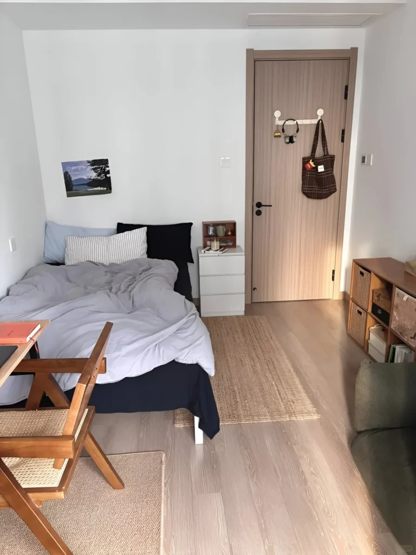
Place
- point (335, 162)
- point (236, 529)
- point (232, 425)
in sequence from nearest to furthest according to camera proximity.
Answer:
1. point (236, 529)
2. point (232, 425)
3. point (335, 162)

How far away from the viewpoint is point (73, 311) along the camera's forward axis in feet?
7.08

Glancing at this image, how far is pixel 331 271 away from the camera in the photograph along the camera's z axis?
3885mm

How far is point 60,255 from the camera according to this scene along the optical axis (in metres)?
3.44

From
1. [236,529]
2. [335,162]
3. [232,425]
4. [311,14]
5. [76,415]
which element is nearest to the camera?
[76,415]

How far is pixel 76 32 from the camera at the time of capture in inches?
124

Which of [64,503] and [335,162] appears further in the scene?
[335,162]

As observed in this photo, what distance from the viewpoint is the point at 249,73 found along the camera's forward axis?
335 cm

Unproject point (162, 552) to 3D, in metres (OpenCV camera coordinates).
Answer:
(-0.17, 1.04, 1.48)

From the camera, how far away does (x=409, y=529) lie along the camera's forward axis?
1470 millimetres

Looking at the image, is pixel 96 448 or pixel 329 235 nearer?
pixel 96 448

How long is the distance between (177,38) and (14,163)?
167cm

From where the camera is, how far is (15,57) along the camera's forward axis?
2980 mm

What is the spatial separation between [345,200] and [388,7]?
1493 millimetres

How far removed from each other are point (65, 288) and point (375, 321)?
7.21 ft

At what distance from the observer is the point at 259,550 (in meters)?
1.49

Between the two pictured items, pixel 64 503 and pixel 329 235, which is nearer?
pixel 64 503

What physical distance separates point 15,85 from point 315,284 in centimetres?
310

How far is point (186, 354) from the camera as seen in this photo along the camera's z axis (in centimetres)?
191

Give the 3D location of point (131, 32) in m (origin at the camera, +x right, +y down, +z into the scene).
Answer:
(-0.62, -1.99, 3.20)

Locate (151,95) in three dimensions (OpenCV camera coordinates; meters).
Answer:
(-0.48, -1.55, 3.36)

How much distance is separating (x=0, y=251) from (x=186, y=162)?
173cm

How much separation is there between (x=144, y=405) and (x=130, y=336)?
13.3 inches
